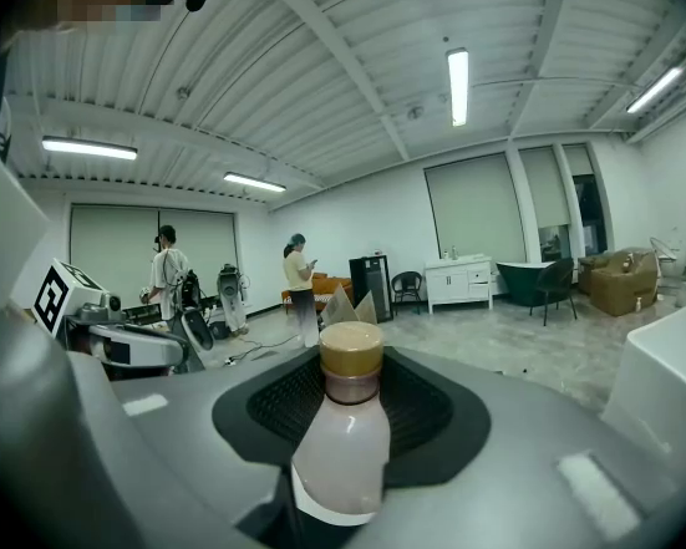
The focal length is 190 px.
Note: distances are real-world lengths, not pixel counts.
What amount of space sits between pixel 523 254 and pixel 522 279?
92.4 cm

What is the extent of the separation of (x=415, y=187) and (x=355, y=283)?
2059 millimetres

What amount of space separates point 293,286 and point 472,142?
346.9cm

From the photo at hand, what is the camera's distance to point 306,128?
2.05 meters

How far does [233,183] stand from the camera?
3282mm

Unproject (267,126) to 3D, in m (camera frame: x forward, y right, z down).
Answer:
(1.863, -0.979, -1.804)

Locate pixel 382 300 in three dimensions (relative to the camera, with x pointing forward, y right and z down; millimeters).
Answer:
(2790, 597, 400)

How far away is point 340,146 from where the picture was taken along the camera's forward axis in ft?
8.46

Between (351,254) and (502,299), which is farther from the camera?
(351,254)

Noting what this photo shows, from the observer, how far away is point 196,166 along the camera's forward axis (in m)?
2.32

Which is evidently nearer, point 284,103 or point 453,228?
point 284,103

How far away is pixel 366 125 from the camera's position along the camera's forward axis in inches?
82.44

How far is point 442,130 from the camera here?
2.17 metres

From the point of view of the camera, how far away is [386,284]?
9.172 ft

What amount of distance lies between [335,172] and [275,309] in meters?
3.63

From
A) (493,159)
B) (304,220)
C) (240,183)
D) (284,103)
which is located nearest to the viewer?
(284,103)

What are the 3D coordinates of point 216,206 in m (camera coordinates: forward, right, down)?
(3.626, -2.842, -1.461)

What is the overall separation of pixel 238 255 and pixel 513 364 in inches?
202.49

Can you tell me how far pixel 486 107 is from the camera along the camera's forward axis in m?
1.54

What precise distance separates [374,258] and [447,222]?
1527 millimetres

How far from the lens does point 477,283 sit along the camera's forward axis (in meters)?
2.35

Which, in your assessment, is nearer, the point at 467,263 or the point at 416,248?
the point at 467,263

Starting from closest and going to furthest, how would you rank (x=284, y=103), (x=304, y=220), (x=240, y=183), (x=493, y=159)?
1. (x=284, y=103)
2. (x=493, y=159)
3. (x=240, y=183)
4. (x=304, y=220)
